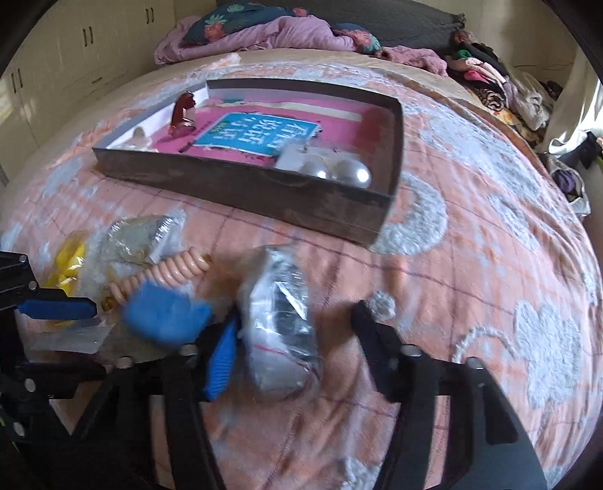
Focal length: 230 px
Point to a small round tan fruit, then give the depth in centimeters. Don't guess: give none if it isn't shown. none
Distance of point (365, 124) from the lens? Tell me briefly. The depth is 24.6 cm.
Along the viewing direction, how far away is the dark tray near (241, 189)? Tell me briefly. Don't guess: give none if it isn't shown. Approximately 13.7 cm.
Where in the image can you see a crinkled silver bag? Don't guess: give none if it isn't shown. (283, 324)
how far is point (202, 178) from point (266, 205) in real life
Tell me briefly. Estimated: 4.9 cm.
